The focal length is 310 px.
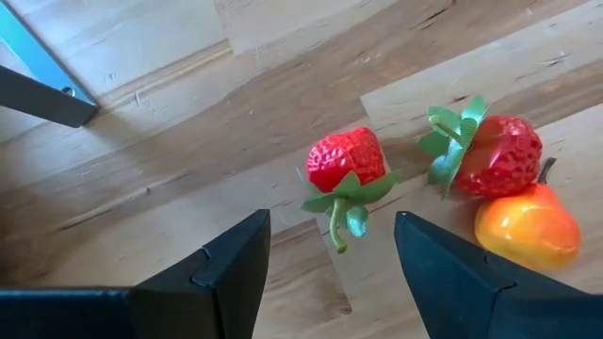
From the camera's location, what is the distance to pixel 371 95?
14.1cm

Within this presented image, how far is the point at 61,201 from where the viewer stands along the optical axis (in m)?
0.152

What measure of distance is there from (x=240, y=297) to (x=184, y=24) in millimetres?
143

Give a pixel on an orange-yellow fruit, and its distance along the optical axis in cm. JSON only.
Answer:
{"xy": [526, 227], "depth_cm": 10.2}

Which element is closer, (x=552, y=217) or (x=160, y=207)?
(x=552, y=217)

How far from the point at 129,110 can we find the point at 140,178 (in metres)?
0.036

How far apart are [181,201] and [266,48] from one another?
85mm

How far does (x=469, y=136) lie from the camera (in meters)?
0.112

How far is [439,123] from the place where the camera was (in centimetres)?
10.9

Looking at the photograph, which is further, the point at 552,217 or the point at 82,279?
the point at 82,279

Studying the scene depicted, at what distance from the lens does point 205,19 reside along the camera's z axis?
0.155 meters

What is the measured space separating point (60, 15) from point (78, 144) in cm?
7.4

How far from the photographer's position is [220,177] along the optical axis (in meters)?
0.144

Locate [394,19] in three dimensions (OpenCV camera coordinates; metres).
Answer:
(0.043, -0.073, 0.144)

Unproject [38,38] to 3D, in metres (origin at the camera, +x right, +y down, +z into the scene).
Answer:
(-0.144, -0.073, 0.164)

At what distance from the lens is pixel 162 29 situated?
15.7 cm

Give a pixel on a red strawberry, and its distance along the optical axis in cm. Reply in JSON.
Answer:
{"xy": [346, 161], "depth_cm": 11.1}

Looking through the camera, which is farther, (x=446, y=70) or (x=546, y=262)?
(x=446, y=70)

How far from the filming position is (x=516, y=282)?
0.058 meters
